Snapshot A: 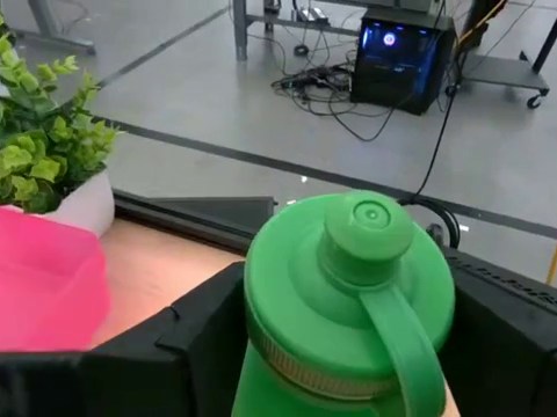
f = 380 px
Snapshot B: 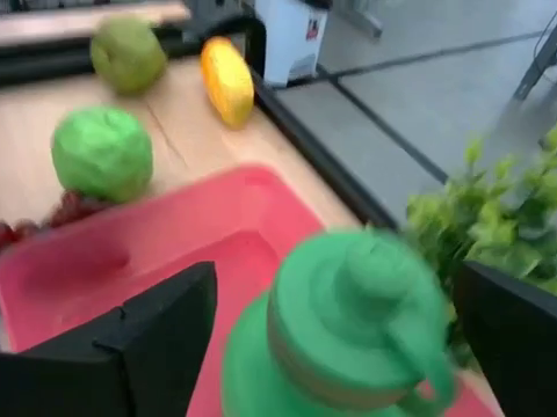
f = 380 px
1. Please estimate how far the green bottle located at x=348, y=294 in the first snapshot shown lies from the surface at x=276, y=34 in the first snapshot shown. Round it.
Approx. 3.2 m.
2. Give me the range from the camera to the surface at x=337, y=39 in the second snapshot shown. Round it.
Approx. 2.5 m.
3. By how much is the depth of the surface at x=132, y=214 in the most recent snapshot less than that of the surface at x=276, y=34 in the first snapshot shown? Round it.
2.7 m.
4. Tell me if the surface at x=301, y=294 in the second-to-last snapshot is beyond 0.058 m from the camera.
Yep.
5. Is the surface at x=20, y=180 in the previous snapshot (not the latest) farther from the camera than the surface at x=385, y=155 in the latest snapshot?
Nope.
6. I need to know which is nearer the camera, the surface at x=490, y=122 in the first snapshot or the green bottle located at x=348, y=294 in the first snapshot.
The green bottle located at x=348, y=294 in the first snapshot.
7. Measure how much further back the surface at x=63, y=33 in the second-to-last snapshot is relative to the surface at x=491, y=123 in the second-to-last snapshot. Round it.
Approx. 0.8 m.
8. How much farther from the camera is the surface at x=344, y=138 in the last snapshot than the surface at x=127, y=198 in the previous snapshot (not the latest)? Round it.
1.4 m.
